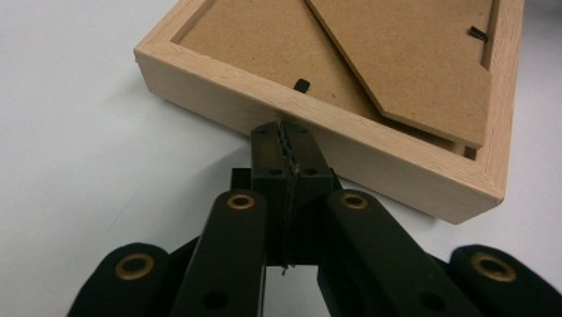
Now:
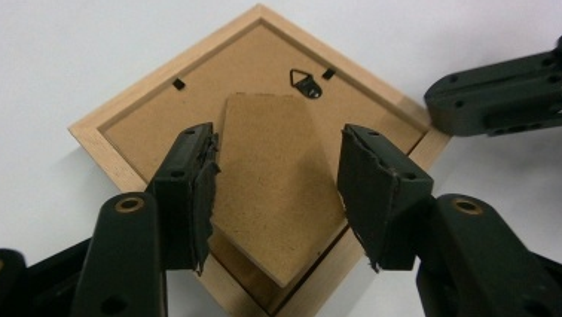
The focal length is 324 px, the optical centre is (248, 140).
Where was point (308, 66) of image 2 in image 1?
out of view
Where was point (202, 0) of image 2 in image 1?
out of view
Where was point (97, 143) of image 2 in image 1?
moved
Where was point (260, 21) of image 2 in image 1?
out of view
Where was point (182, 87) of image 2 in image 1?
moved
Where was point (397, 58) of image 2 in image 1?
out of view
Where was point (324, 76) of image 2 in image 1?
out of view
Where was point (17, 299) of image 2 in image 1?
on the gripper
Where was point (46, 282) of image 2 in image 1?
on the gripper
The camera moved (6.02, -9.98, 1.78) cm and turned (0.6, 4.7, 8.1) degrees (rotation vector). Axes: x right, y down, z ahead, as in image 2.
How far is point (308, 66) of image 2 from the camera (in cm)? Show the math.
In image 1: out of view, so can't triangulate
Depth ≈ 16.1 cm
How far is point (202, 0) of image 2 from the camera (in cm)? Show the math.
In image 1: out of view, so can't triangulate
Depth ≈ 22.9 cm
